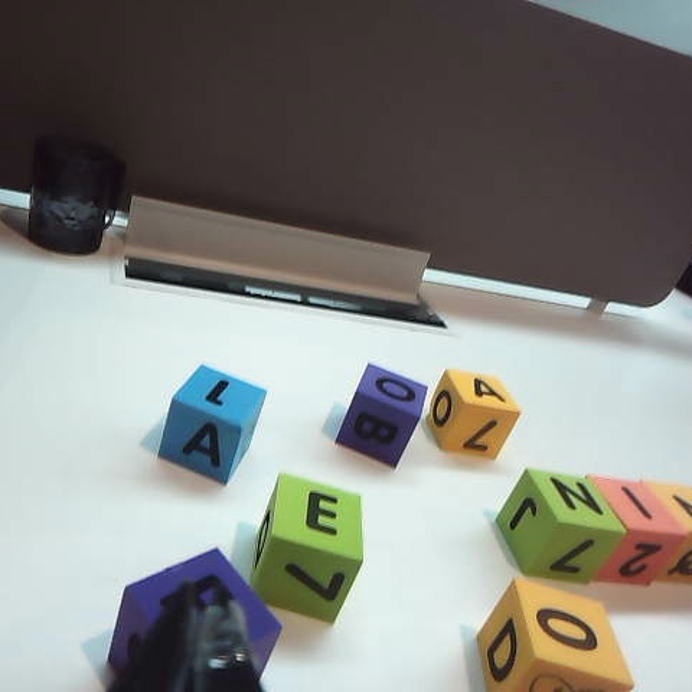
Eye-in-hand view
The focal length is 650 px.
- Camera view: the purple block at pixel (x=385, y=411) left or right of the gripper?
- Going by the photo, right.
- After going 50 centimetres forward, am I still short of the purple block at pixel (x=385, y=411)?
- no
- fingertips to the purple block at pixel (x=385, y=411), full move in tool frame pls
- It's 9.5 centimetres to the right, 19.4 centimetres down and 33.3 centimetres forward.
